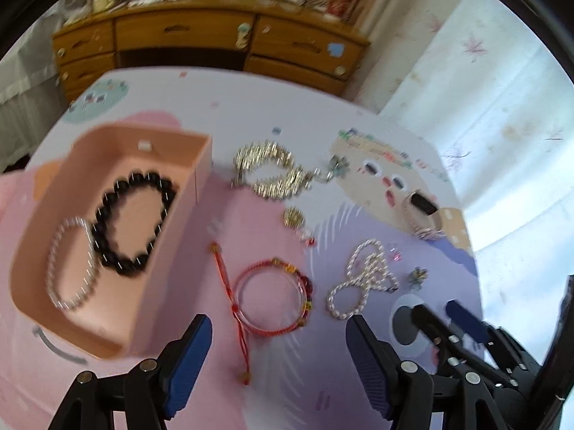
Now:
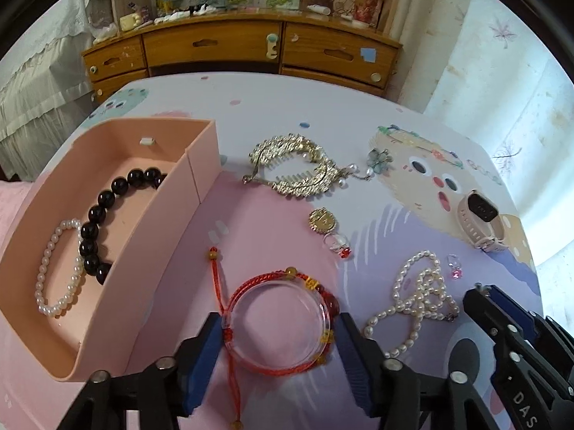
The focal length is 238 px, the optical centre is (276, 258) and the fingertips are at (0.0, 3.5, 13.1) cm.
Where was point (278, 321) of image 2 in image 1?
[268, 295]
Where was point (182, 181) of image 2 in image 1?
[189, 190]
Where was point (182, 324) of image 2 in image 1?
[195, 304]
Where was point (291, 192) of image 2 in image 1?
[269, 195]
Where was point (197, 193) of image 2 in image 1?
[196, 196]
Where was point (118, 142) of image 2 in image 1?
[114, 144]
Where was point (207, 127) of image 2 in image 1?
[207, 143]
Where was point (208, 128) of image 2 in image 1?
[208, 143]
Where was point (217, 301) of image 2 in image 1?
[222, 284]
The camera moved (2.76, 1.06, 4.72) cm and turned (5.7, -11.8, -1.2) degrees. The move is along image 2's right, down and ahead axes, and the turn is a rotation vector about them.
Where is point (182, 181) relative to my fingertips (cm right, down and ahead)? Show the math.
Match in image 1: (189, 190)
Lens distortion: significant, but it mostly cancels in the depth
Without the rotation = (189, 190) rotated by (-5.7, 11.8, 1.2) degrees = (244, 217)
Disparity in x = 244 - 182 = 62 px
Pixels from centre = 244 - 276 = -32 px
Depth = (focal length * move right - pixels from centre * move ahead) / disparity = (238 * 2.76 - (-32) * 4.72) / 62 = (656.88 - (-151.04)) / 62 = 807.92 / 62 = 13.0 cm
Right of the camera ~ -5.6 cm
Down from the camera ~ -4.7 cm
Offset = (right, down, depth) - fingertips = (-5.6, -4.7, 13.0) - (0.0, 3.5, 13.1) = (-5.6, -8.2, -0.1) cm
Between the fingers? no
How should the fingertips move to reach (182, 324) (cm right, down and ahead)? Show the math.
Match in image 1: (195, 304)
Lens distortion: small
Without the rotation = (195, 304) rotated by (-5.7, 11.8, 1.2) degrees = (244, 325)
Disparity in x = 244 - 182 = 62 px
Pixels from centre = 244 - 276 = -32 px
Depth = (focal length * move right - pixels from centre * move ahead) / disparity = (238 * 2.76 - (-32) * 4.72) / 62 = (656.88 - (-151.04)) / 62 = 807.92 / 62 = 13.0 cm
Right of the camera ~ -5.6 cm
Down from the camera ~ 4.0 cm
Offset = (right, down, depth) - fingertips = (-5.6, 4.0, 13.0) - (0.0, 3.5, 13.1) = (-5.6, 0.5, -0.1) cm
Between the fingers? no
